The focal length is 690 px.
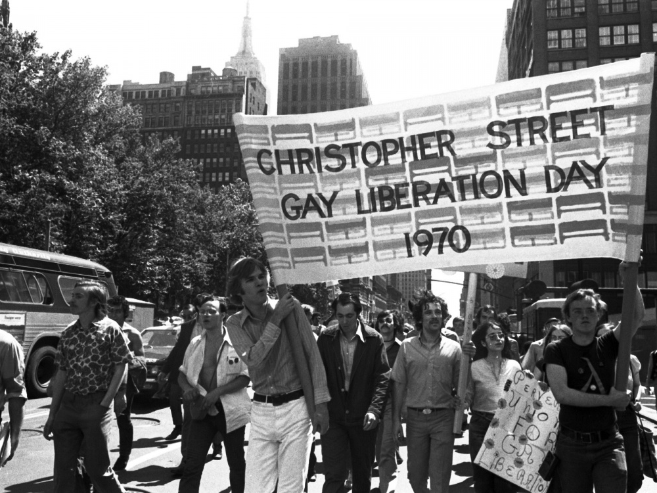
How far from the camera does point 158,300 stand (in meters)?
53.0

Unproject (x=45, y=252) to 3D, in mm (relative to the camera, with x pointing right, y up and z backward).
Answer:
(-7118, -157, -17417)

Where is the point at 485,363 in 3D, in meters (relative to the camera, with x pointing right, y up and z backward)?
(1.42, -1.06, -6.19)

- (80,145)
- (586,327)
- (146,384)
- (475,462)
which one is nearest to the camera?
(586,327)

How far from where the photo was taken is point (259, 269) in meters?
4.34

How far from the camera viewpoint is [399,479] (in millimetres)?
7942

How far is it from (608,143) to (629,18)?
7160cm

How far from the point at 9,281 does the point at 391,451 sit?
479 inches

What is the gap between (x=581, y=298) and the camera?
441 centimetres

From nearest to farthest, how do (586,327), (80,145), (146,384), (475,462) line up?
1. (586,327)
2. (475,462)
3. (146,384)
4. (80,145)

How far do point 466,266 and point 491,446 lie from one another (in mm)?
1375

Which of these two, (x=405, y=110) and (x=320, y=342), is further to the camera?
(x=320, y=342)

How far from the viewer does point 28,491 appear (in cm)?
690

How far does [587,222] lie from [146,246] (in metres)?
36.0

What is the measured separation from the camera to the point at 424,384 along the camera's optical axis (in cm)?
563

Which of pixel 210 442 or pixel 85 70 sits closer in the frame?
pixel 210 442

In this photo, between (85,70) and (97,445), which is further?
(85,70)

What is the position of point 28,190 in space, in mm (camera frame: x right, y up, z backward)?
(-11717, 2170, -27109)

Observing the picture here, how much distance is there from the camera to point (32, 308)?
1605 centimetres

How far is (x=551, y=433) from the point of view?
15.6ft

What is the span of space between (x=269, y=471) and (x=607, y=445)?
2.10 meters

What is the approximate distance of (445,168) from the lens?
4758 millimetres

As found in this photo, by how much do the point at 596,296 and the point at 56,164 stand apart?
29.0 meters
